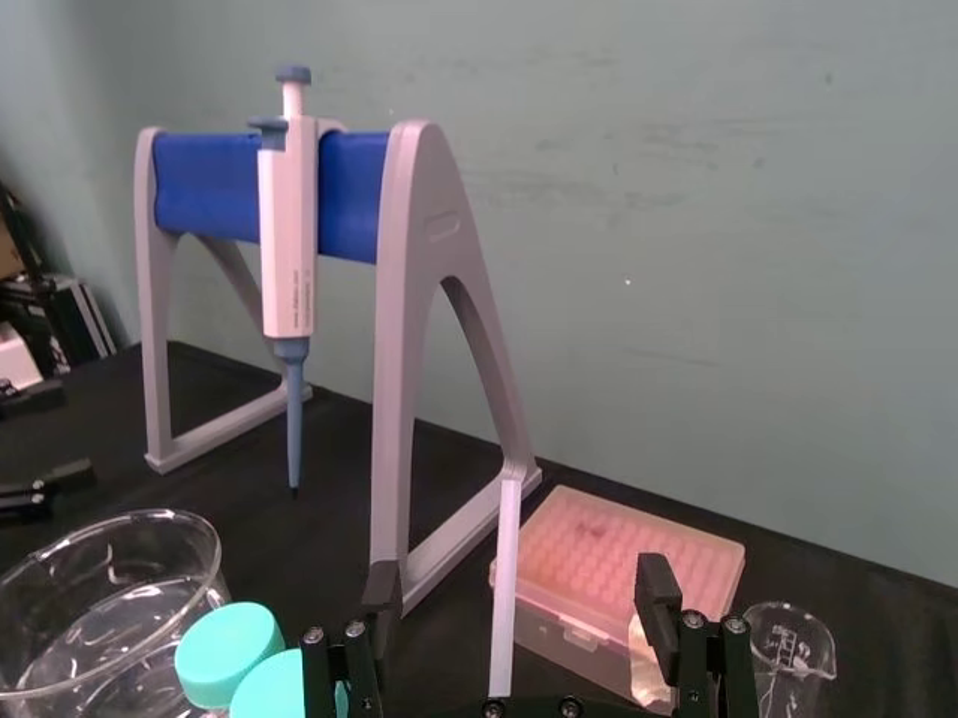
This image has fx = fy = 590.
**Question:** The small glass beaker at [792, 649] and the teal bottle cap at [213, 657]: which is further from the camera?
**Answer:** small glass beaker

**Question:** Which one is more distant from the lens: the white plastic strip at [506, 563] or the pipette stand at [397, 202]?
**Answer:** pipette stand

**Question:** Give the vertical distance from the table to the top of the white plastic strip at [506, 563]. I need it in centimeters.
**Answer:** 16.6

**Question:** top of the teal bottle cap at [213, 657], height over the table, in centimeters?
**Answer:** 12.2

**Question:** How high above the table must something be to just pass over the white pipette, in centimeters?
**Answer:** 28.7

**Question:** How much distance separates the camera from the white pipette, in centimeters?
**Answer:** 30.9

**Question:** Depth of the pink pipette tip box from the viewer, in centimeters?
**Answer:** 32.4

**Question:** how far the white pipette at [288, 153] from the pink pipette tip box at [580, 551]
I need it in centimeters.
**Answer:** 26.6

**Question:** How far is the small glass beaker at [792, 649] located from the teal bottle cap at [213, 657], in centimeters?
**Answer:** 26.6

